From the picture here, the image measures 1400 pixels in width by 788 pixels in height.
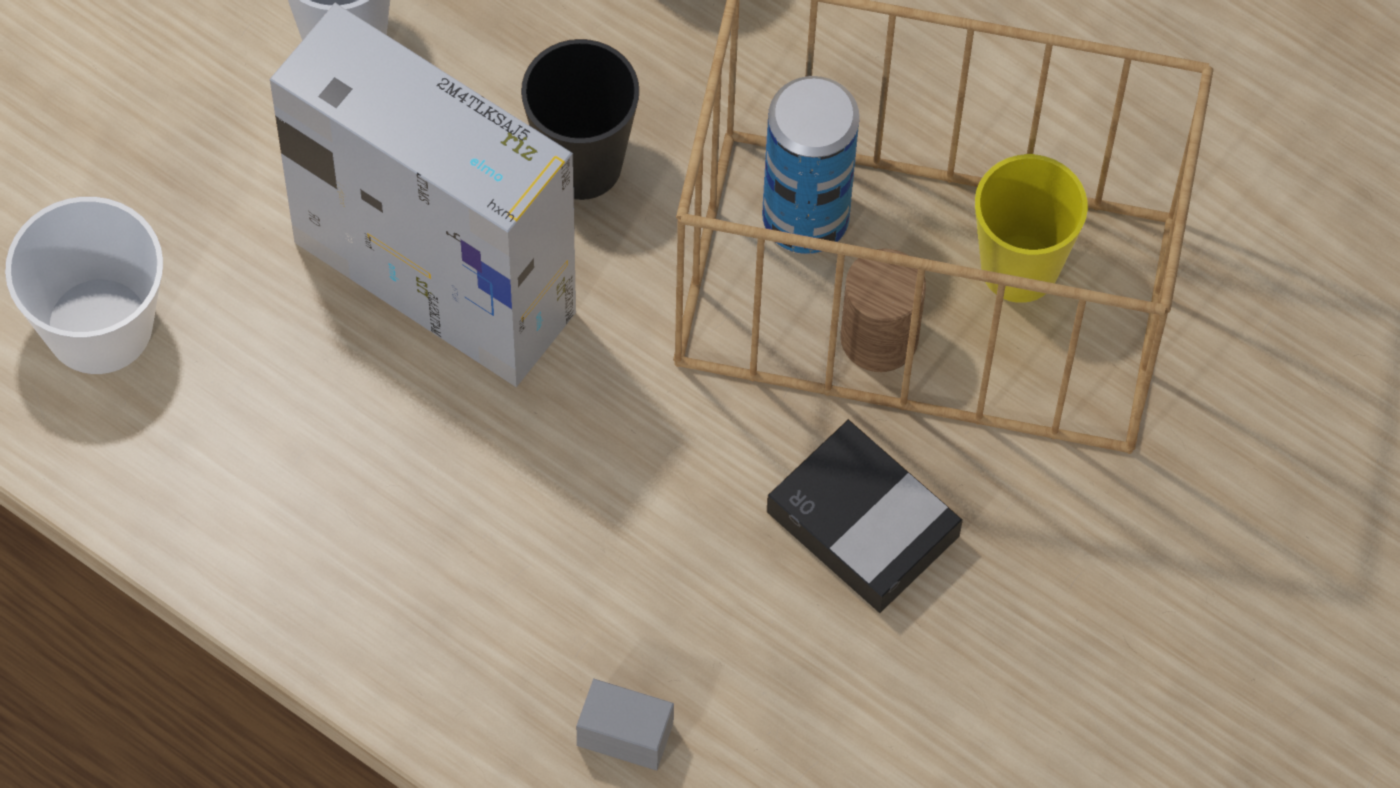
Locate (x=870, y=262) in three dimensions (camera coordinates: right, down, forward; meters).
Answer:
(0.100, -0.077, 2.578)

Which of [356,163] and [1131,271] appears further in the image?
[1131,271]

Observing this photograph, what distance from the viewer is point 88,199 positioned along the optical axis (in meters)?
2.580

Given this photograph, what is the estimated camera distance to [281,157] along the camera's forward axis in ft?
8.395

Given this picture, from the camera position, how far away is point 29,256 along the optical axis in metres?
2.587

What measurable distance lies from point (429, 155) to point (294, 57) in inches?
3.90

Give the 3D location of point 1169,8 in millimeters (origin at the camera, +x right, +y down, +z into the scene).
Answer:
(292, -239, 2737)

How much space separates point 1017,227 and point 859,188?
10.0cm

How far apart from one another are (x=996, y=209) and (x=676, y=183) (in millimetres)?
199

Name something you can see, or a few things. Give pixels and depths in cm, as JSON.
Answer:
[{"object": "cylinder", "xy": [879, 313], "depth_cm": 256.4}]

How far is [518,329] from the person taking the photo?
255.7 centimetres

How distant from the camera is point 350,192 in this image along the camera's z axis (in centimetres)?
253.5

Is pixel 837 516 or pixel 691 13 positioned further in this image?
pixel 691 13

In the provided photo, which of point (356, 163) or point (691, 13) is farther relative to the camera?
point (691, 13)

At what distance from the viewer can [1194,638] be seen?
8.400 feet

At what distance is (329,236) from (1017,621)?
1.528 ft

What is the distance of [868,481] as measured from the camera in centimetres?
257.0

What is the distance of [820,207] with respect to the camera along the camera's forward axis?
2.602 meters
